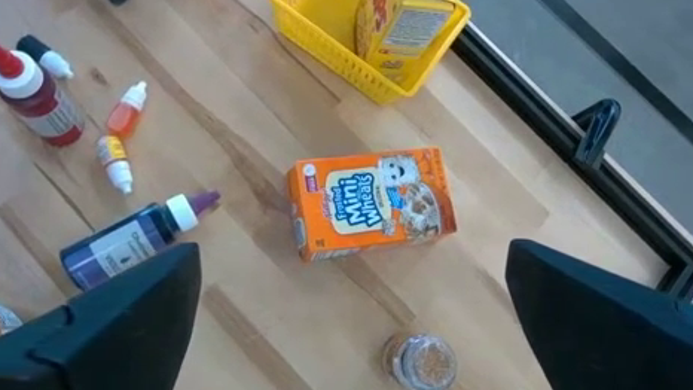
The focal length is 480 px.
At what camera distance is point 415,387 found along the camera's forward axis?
0.347m

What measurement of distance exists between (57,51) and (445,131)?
0.351 metres

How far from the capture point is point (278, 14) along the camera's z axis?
412mm

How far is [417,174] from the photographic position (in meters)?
0.391

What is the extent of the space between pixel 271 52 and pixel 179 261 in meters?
0.378

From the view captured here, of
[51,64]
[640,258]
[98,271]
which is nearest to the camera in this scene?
[98,271]

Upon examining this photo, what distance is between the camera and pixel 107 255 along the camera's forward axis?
0.334 metres

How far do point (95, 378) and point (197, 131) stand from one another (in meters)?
0.363

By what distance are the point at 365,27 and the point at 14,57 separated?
26.8 centimetres

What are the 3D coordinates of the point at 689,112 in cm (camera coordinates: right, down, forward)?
(114.3, -27.6, 165.7)

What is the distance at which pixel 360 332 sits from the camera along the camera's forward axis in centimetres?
39.2

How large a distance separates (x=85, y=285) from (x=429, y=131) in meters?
0.313

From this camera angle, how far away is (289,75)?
1.436ft

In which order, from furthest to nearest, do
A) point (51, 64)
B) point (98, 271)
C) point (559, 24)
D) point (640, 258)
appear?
point (559, 24) → point (640, 258) → point (51, 64) → point (98, 271)

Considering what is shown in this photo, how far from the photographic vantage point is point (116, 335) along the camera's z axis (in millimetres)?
69

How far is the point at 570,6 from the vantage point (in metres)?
1.682

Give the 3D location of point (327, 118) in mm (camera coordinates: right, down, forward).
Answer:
(-17, -69, 435)

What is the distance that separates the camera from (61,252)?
33.0 cm

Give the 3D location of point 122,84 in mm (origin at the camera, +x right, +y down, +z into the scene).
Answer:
(-192, -95, 401)

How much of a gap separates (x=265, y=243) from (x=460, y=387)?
0.643ft

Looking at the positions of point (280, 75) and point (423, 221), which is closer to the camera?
point (423, 221)

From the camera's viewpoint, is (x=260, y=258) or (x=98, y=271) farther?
(x=260, y=258)

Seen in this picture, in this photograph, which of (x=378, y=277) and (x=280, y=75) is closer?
(x=378, y=277)
